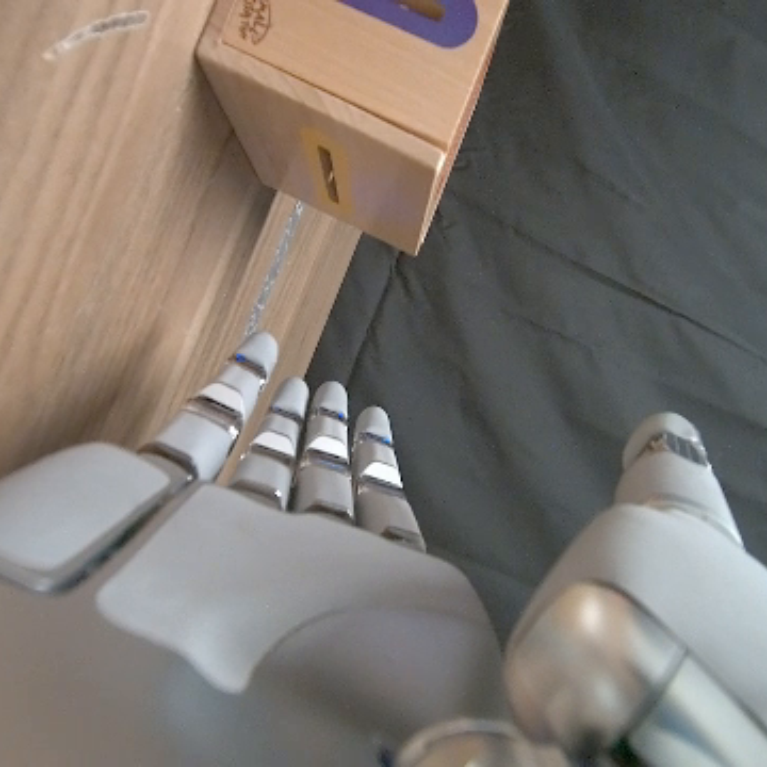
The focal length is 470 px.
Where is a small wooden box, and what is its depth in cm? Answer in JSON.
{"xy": [341, 75], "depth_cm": 16.0}
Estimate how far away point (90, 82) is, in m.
0.12
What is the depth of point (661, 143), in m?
0.63
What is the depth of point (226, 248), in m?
0.24
